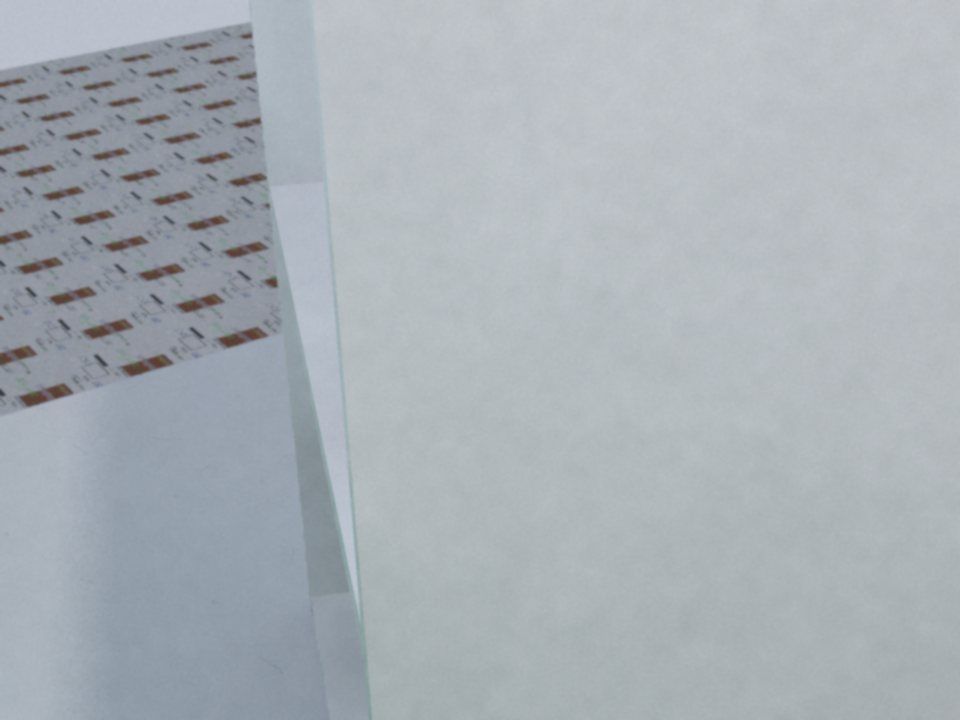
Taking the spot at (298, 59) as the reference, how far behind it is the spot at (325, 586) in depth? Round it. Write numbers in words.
Sixteen centimetres.
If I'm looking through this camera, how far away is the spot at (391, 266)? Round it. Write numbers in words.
Forty-eight centimetres.
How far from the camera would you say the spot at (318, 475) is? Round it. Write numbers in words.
One hundred four centimetres.
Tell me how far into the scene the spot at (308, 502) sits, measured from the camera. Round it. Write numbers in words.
One hundred five centimetres.
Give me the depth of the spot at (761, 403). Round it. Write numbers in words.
Fifty-two centimetres.
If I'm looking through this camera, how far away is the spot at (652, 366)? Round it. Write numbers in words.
Fifty-one centimetres.
